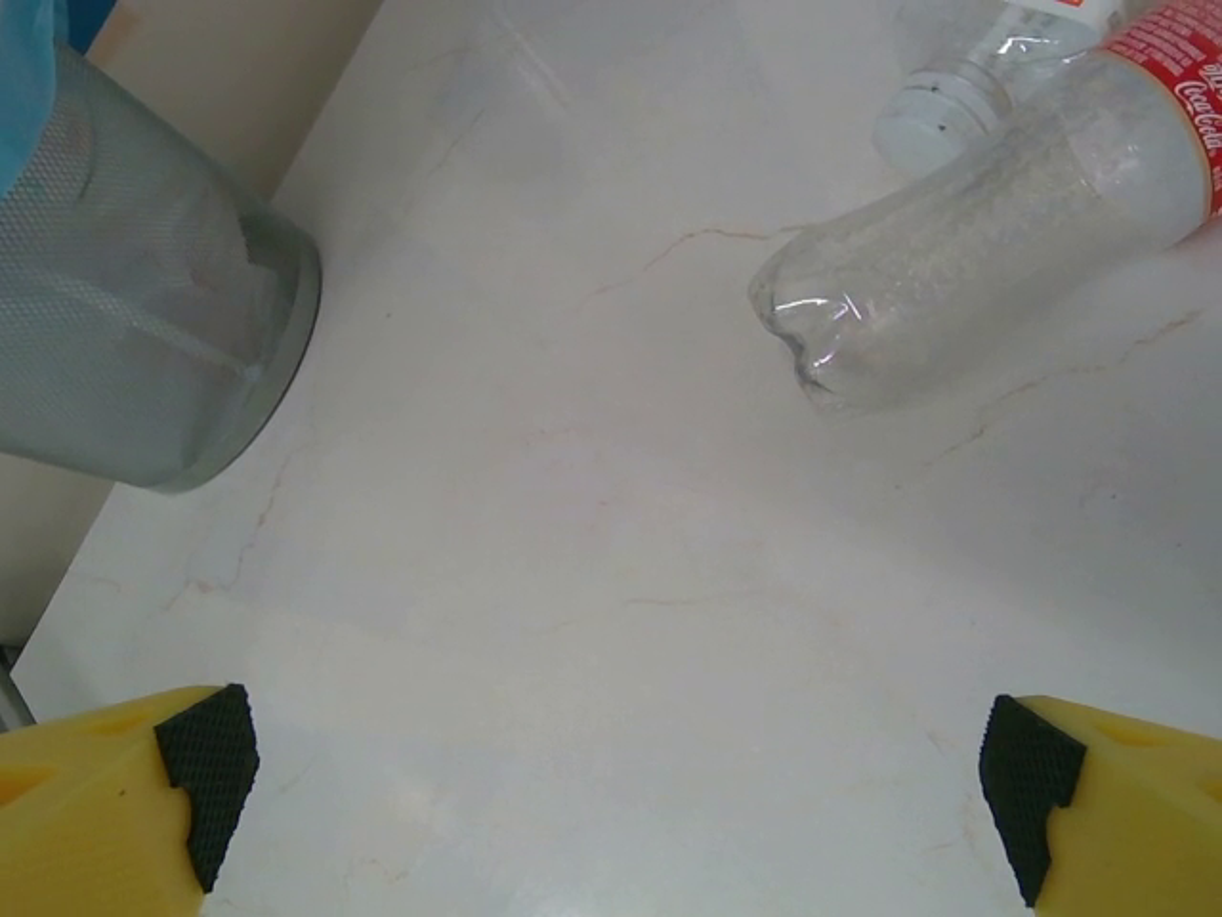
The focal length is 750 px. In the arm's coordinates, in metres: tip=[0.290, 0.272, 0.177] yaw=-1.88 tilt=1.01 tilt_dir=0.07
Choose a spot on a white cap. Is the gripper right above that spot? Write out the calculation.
White cap: at (940, 113)
Spot straight below the gripper: (893, 775)
Error right in the picture ≈ 0.053 m
Error up in the picture ≈ 0.198 m
Picture right, in the arm's axes = (cos(yaw), sin(yaw)) = (cos(-1.88), sin(-1.88)) = (-0.304, -0.953)
Picture up, in the arm's axes = (-sin(yaw), cos(yaw)) = (0.953, -0.304)
Move = error right × picture right + error up × picture up = 0.053 × (-0.304, -0.953) + 0.198 × (0.953, -0.304) = (0.173, -0.111) m
New position = tip + move = (0.290, 0.272) + (0.173, -0.111) = (0.463, 0.161) m
Length of the move = √(0.173² + (-0.111)²) = 0.206 m
Lined up (within 0.02 m)? 0.206 ≥ 0.02, so no
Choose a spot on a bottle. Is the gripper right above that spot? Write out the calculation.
Bottle: at (888, 297)
Spot straight below the gripper: (893, 775)
Error right in the picture ≈ 0.028 m
Error up in the picture ≈ 0.126 m
Picture right, in the arm's axes = (cos(yaw), sin(yaw)) = (cos(-1.88), sin(-1.88)) = (-0.304, -0.953)
Picture up, in the arm's axes = (-sin(yaw), cos(yaw)) = (0.953, -0.304)
Move = error right × picture right + error up × picture up = 0.028 × (-0.304, -0.953) + 0.126 × (0.953, -0.304) = (0.112, -0.065) m
New position = tip + move = (0.290, 0.272) + (0.112, -0.065) = (0.402, 0.207) m
Length of the move = √(0.112² + (-0.065)²) = 0.129 m
Lined up (within 0.02 m)? 0.129 ≥ 0.02, so no
